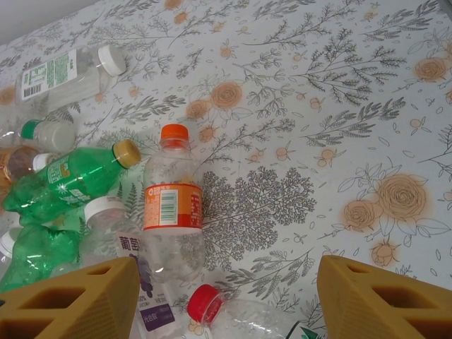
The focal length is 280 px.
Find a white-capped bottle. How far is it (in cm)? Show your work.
Position in the image: (80, 73)
Opposite edges: (16, 97), (123, 57)
Span in the image = sqrt((123 - 16)**2 + (97 - 57)**2) = 114 px
True span ~ 15.9 cm
Distance = focal length * true span / span in the image = 280 * 15.9 / 114 = 39.1 cm
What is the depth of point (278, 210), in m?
0.284
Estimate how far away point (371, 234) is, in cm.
25.5
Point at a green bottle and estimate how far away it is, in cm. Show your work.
Position in the image: (80, 176)
Opposite edges: (10, 211), (137, 148)
Span in the image = sqrt((137 - 10)**2 + (211 - 148)**2) = 142 px
True span ~ 15.9 cm
Distance = focal length * true span / span in the image = 280 * 15.9 / 142 = 31.4 cm
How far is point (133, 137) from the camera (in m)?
0.364
